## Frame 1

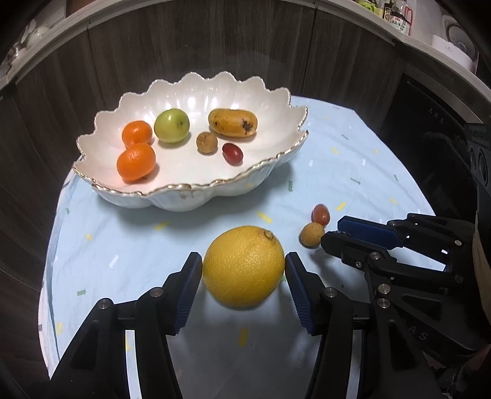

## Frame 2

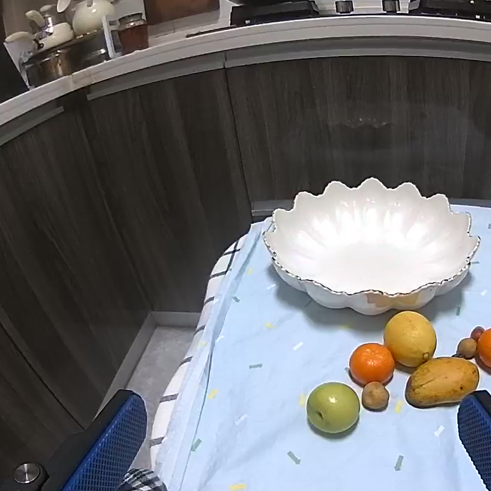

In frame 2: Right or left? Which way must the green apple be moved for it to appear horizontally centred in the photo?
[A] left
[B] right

A

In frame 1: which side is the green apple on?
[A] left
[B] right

A

